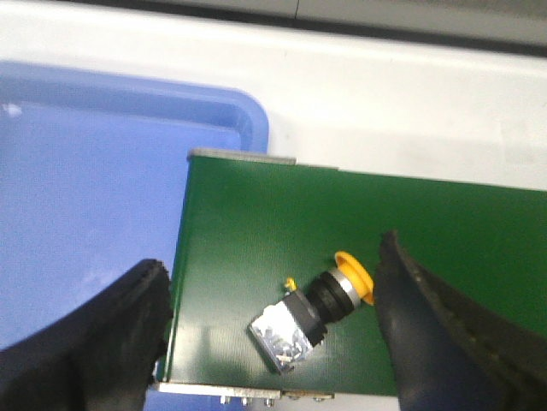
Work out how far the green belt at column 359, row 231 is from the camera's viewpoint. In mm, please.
296 mm
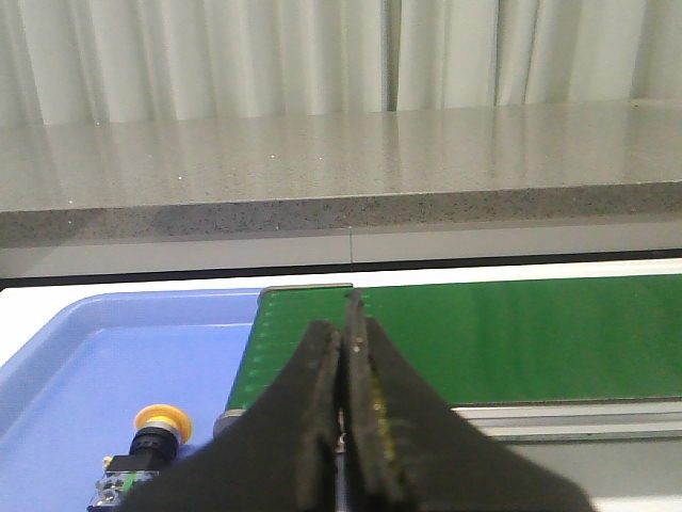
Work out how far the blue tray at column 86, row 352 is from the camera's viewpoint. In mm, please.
488 mm
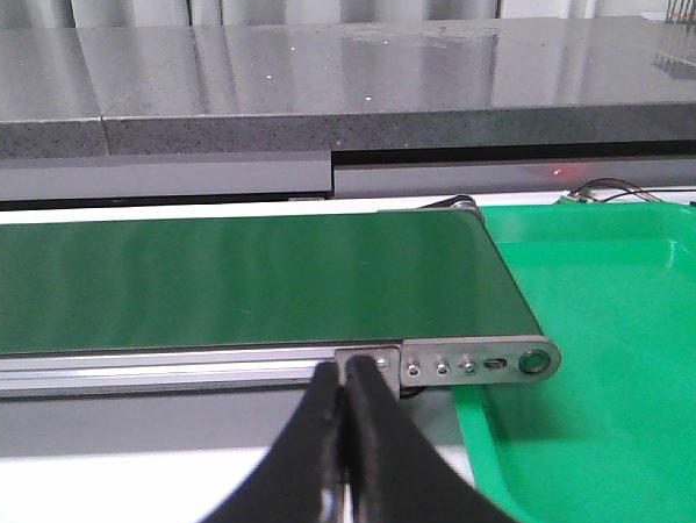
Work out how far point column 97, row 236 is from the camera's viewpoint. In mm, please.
395 mm
